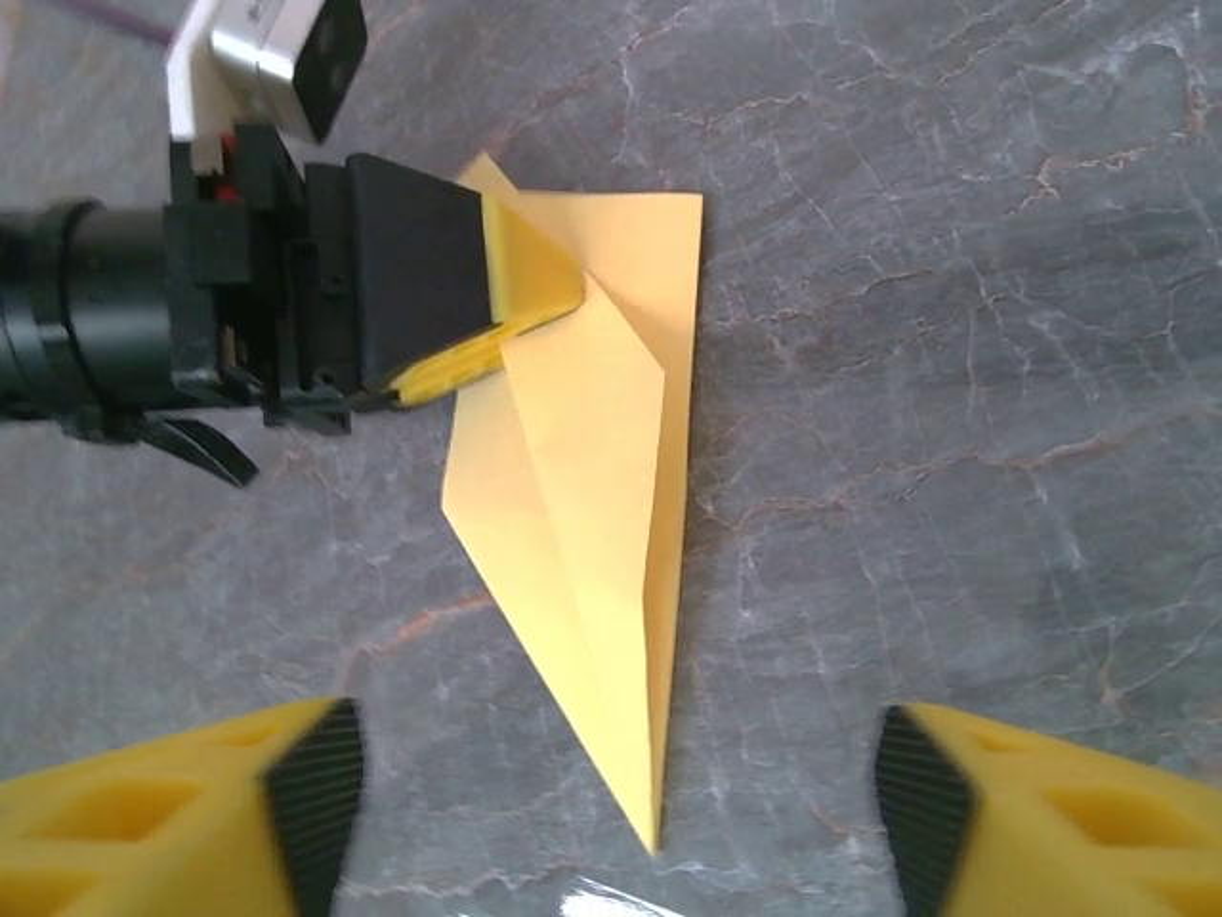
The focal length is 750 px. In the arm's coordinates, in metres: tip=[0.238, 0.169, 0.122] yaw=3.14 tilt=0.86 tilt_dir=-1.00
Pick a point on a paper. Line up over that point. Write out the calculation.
Paper: pixel (566, 476)
Going straight down, the gripper lands at: (857, 682)
Error right in the picture: about -0.077 m
Error up in the picture: about 0.057 m
Picture right, in the arm's axes = (cos(yaw), sin(yaw)) = (cos(3.14), sin(3.14)) = (-1.000, 0.002)
Picture up, in the arm's axes = (-sin(yaw), cos(yaw)) = (-0.002, -1.000)
Move = error right * picture right + error up * picture up = -0.077 * (-1.000, 0.002) + 0.057 * (-0.002, -1.000) = (0.077, -0.057) m
Target = tip + move = (0.238, 0.169) + (0.077, -0.057) = (0.315, 0.112) m
Length of the move = sqrt(0.077^2 + (-0.057)^2) = 0.096 m
Lined up to begin with (within 0.02 m)? 0.096 >= 0.02, so no
